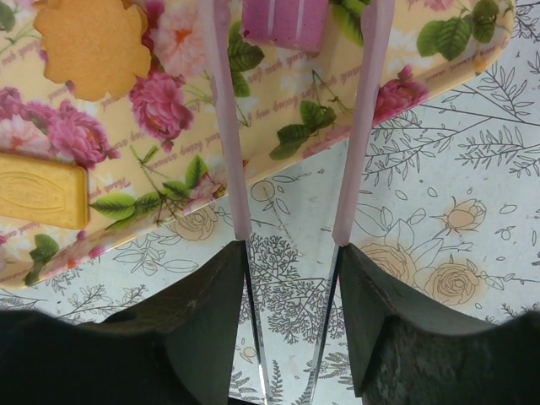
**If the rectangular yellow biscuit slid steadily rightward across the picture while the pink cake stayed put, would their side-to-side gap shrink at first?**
yes

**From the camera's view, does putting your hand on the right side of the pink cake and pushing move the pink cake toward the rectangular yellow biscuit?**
yes

